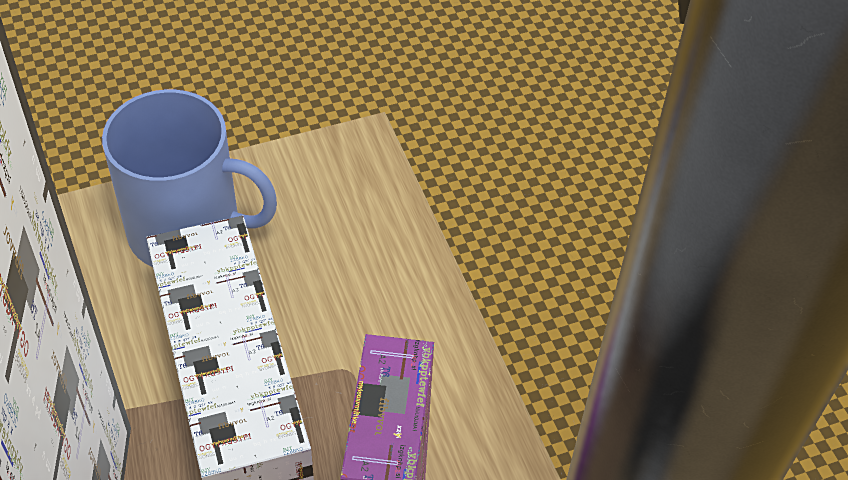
Operator: What's the range from the camera to the mug at (173, 149)?
(A) 0.975 m
(B) 0.254 m
(C) 0.498 m
Robot: A
Operator: Pixel (254, 159) or the box at (229, 355), which one's closer?
(A) the box at (229, 355)
(B) pixel (254, 159)
Robot: A
Operator: Depth reading at pixel (521, 283)?
(A) 2.091 m
(B) 4.268 m
(C) 2.988 m
Robot: A
Operator: Which is farther from the spot the photo was taken from, pixel (817, 231) or pixel (267, 346)?
(A) pixel (267, 346)
(B) pixel (817, 231)
Robot: A
